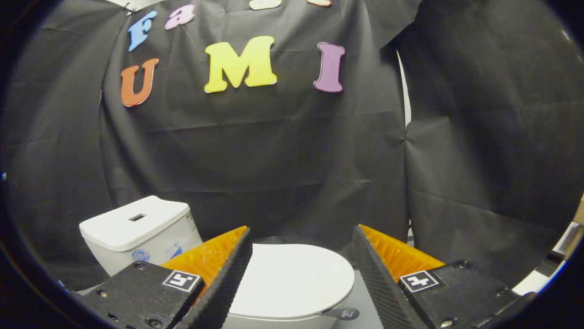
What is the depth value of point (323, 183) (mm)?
about 1099 mm
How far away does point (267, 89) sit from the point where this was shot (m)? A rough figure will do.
about 0.95 m
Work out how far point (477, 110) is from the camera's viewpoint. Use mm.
about 383 mm
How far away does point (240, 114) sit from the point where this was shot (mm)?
about 981 mm
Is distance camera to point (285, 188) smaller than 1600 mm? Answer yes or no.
yes
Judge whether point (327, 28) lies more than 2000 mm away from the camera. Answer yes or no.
no
